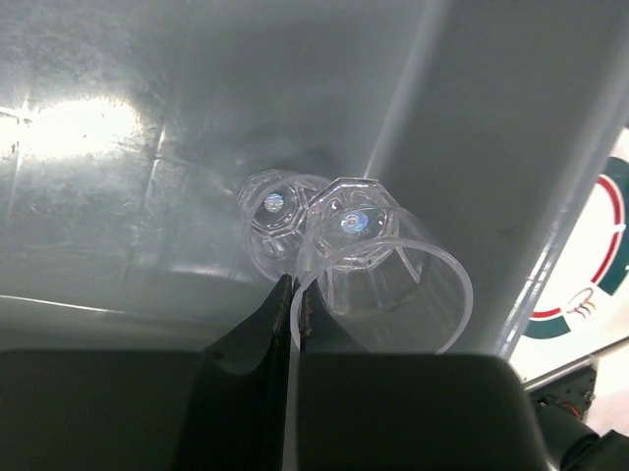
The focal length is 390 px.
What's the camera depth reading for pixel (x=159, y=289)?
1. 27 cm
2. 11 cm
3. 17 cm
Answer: 1
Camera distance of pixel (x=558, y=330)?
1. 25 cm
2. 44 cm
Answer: 2
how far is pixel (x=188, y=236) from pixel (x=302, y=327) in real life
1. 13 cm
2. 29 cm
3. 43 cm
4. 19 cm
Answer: 4
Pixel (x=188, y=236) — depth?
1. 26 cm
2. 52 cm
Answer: 1
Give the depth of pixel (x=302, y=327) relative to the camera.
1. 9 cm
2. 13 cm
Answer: 1
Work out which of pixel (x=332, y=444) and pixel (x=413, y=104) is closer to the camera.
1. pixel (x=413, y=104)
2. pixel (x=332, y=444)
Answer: 2
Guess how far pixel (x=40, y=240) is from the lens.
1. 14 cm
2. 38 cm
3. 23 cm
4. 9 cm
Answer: 3
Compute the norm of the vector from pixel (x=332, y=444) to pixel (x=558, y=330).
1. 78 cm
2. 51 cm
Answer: 2
